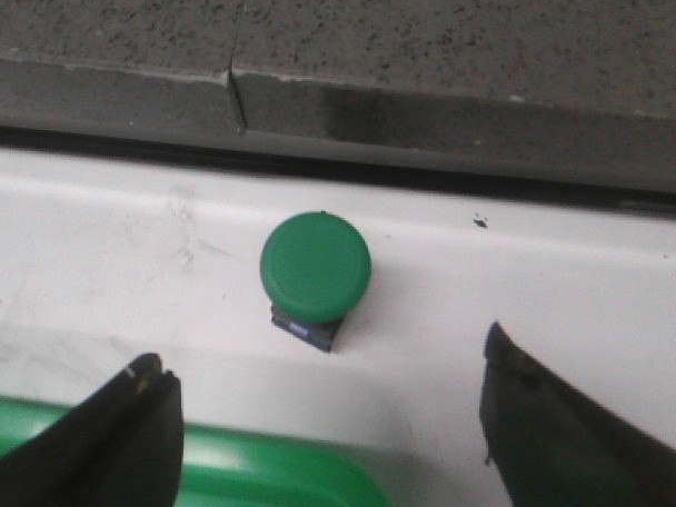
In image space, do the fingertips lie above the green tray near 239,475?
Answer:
Yes.
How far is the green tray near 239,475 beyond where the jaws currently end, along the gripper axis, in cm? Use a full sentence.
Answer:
Depth-wise, along the approach, the green tray near 239,475 lies in front of the fingers by 6.1 cm.
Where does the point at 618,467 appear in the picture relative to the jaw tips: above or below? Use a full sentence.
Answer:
The point at 618,467 appears below the jaw tips in the picture.
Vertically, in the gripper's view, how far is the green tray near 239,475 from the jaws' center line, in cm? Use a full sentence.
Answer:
The gripper's vertical error to the green tray near 239,475, expressed in its own frame, is 8.1 cm down.
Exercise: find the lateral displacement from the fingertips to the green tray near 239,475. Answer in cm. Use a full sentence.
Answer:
The lateral move that lines the hand up with the green tray near 239,475 is 3.2 cm to the left.
